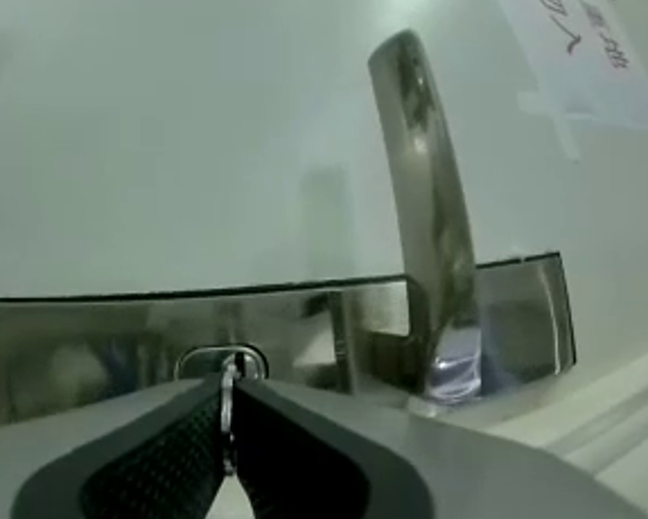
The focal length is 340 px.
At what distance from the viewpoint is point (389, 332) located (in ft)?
0.552

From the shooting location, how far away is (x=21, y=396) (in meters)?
0.119

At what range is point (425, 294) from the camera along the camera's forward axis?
0.121 m

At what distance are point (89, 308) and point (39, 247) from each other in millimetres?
47

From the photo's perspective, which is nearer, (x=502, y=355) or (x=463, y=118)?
(x=502, y=355)

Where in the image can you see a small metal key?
(226, 382)

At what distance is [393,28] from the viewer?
0.215 metres

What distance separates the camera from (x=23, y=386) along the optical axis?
0.394 ft

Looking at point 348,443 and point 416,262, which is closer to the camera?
point 348,443

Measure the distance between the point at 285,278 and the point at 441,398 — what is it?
0.286ft

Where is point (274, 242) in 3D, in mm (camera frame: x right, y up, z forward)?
(-24, 8, 171)

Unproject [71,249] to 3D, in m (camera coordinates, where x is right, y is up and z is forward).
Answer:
(-0.126, 0.003, 0.141)

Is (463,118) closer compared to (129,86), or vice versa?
(129,86)

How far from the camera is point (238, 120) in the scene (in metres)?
0.174

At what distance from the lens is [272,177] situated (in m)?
0.175

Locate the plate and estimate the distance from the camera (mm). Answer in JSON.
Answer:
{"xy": [71, 355], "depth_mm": 129}

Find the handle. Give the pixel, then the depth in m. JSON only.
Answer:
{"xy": [423, 192], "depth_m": 0.122}

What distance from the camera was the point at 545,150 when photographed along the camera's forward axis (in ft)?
0.765

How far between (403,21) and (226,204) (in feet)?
0.618

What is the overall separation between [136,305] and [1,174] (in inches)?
4.56
